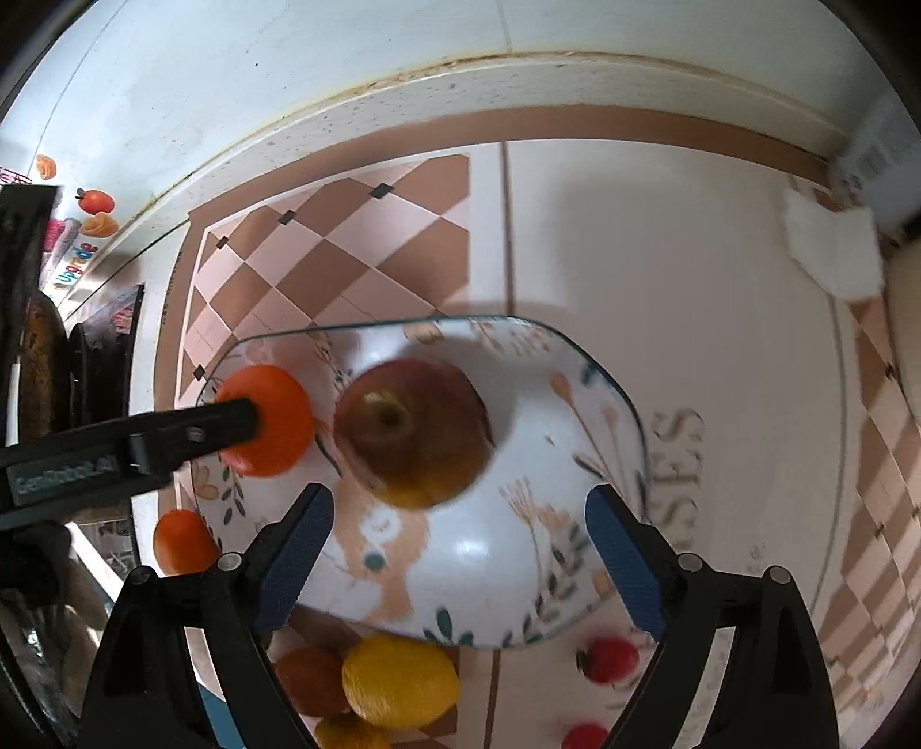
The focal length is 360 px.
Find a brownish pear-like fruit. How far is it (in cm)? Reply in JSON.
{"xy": [410, 425], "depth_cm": 12.0}
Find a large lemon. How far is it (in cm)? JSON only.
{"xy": [401, 685], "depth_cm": 12.6}
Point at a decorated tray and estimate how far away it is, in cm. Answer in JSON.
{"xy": [503, 565], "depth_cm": 16.0}
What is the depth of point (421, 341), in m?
0.17
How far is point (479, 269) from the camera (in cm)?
18.6
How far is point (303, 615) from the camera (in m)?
0.20
